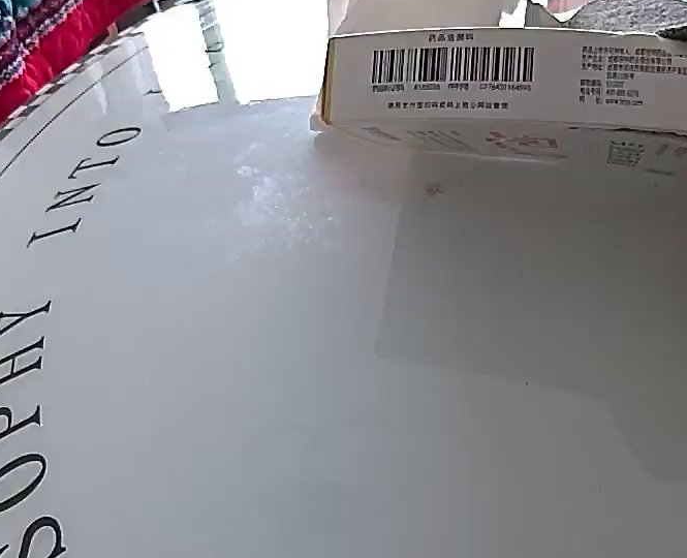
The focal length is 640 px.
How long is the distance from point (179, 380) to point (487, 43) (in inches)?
4.28

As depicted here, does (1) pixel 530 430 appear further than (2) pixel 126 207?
No

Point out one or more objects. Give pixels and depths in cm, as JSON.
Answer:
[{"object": "barcode", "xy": [491, 66], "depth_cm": 13.4}]

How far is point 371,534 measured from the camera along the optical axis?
0.390 feet

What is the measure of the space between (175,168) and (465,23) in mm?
118

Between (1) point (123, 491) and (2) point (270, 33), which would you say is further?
(2) point (270, 33)

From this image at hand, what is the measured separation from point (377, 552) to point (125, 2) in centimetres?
187.7

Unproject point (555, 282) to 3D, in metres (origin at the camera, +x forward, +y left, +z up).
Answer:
(0.158, -0.054, 0.000)

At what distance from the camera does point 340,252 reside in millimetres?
183

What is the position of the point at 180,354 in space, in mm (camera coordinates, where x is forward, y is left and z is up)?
(167, 44, -18)

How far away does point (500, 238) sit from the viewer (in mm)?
175

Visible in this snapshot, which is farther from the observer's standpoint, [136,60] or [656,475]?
[136,60]

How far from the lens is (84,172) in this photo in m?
0.262

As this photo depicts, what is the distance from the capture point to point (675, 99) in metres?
0.115

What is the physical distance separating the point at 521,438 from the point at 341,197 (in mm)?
103

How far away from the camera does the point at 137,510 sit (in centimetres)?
13.5

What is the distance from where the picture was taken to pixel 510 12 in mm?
211

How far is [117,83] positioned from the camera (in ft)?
1.098
